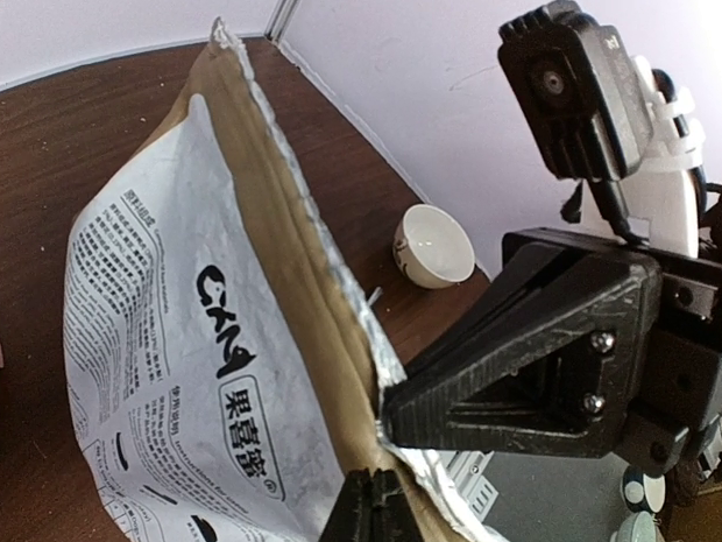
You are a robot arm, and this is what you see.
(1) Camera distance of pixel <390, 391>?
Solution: 10 cm
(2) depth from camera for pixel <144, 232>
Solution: 16 cm
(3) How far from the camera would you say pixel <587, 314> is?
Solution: 9 cm
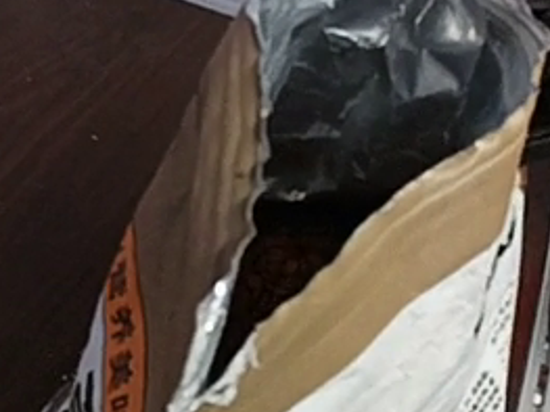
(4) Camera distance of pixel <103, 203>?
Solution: 53 cm
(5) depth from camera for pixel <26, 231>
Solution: 50 cm
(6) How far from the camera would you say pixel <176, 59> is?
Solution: 68 cm
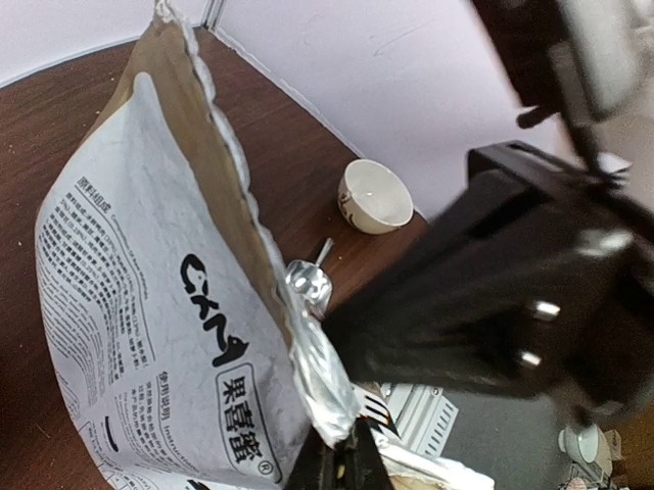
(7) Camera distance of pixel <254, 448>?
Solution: 10 cm
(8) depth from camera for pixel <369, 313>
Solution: 9 cm
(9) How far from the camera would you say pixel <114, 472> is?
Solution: 14 cm
